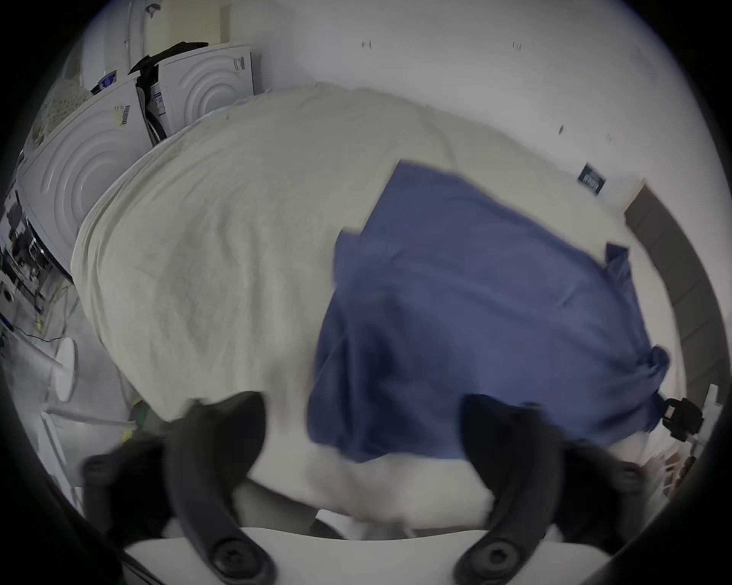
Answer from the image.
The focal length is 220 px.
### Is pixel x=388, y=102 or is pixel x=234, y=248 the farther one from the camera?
Pixel x=388, y=102

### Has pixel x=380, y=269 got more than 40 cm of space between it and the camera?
No

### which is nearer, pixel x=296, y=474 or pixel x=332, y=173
Pixel x=296, y=474

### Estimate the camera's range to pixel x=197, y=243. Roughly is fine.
18 cm

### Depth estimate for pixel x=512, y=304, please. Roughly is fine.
18 cm

